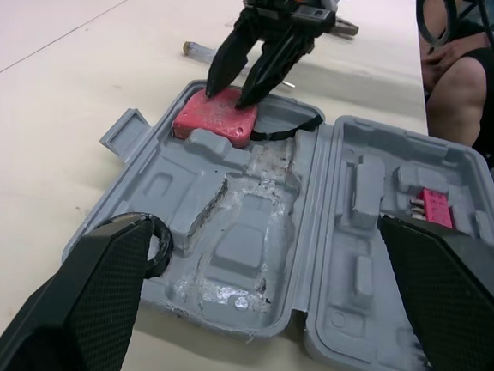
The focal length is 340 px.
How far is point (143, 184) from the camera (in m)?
0.22
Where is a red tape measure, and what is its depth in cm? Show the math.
Position in the image: (217, 119)
Edge pixels: (182, 109), (255, 120)
Size in the image = sqrt((255 - 182)^2 + (120 - 109)^2) = 74 px
Real size ≈ 5.7 cm
Depth = focal length * real size / size in the image = 340 * 5.7 / 74 = 26.2 cm
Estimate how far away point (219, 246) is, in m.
0.20
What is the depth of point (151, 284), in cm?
16.8
